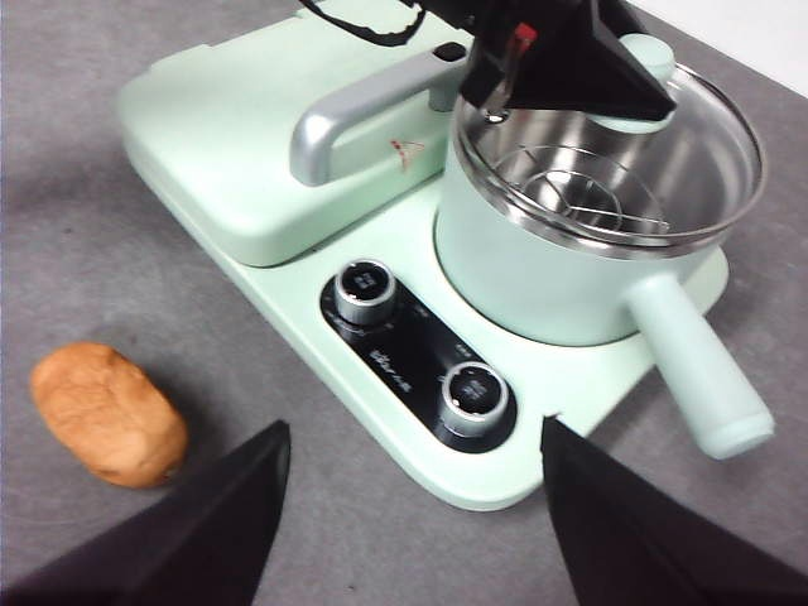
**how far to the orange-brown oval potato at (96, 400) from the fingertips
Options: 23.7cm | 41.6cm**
23.7cm

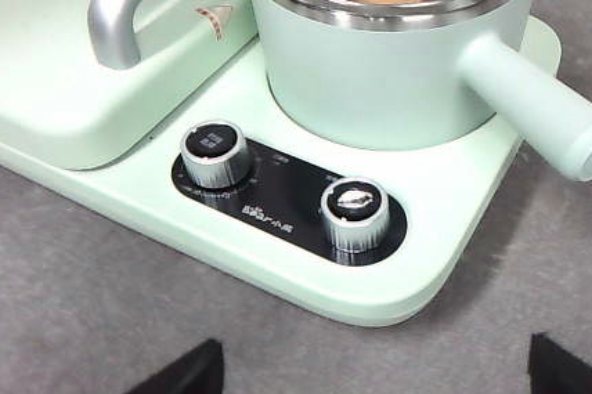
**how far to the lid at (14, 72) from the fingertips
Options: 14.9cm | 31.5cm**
31.5cm

